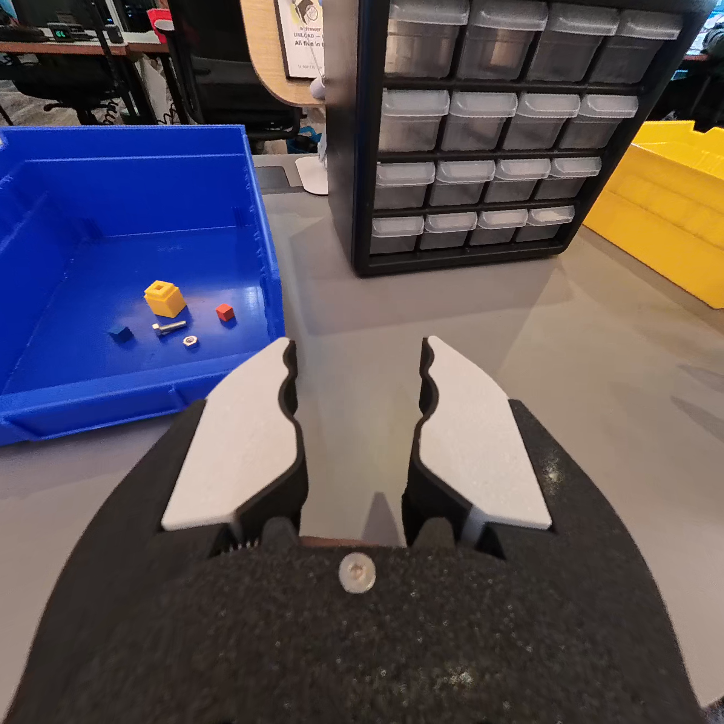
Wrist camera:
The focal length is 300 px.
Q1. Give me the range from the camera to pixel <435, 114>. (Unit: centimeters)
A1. About 22.8 cm

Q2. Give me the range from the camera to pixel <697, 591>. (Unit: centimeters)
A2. About 16.1 cm

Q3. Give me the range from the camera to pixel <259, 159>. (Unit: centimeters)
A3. About 54.9 cm

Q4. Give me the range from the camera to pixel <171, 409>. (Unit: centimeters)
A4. About 18.2 cm

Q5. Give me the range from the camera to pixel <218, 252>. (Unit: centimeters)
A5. About 34.2 cm

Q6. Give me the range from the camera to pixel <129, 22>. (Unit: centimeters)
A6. About 439.9 cm

